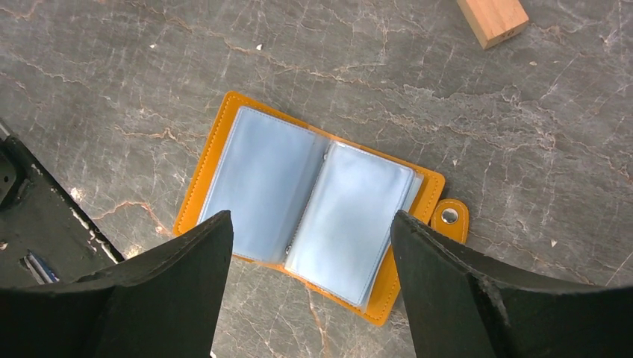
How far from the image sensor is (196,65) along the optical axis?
269 mm

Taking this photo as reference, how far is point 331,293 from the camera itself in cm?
21.1

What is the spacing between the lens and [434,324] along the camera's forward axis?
9.6 cm

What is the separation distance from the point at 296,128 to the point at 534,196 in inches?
5.97

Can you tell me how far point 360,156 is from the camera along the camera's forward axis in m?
0.207

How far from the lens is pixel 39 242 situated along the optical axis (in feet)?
1.000

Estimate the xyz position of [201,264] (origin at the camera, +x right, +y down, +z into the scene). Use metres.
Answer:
(-0.038, 0.028, 0.107)

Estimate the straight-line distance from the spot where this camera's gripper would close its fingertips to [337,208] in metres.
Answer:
0.063

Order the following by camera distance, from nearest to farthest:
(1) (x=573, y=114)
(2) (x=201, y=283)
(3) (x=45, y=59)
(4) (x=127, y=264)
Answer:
(4) (x=127, y=264) < (2) (x=201, y=283) < (1) (x=573, y=114) < (3) (x=45, y=59)

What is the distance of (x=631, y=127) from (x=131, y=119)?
1.175 ft

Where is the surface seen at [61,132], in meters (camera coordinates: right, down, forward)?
(-0.246, -0.046, 0.310)

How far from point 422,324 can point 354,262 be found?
99 mm

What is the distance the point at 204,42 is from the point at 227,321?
0.738 ft

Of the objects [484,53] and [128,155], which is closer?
[484,53]

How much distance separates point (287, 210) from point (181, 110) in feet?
0.437

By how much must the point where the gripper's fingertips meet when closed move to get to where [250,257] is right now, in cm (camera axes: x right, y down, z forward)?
(-4.1, 3.5, 6.6)

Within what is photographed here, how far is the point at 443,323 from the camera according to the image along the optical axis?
0.292 feet

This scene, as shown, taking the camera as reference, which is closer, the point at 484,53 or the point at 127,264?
the point at 127,264

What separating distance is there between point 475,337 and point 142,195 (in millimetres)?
276

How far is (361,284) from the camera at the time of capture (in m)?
0.202

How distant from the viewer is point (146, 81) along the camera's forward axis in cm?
28.4

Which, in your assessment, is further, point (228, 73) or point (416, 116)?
point (228, 73)

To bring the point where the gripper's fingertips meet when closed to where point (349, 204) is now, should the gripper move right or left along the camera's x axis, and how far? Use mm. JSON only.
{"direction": "right", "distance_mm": 24}

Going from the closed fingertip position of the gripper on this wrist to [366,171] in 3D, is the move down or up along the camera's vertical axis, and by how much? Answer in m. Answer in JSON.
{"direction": "up", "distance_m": 0.022}

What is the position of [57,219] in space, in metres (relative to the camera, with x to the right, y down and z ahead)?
(-0.244, 0.037, 0.302)

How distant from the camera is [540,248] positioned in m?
0.189

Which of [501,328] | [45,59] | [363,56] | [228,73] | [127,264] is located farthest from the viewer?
[45,59]
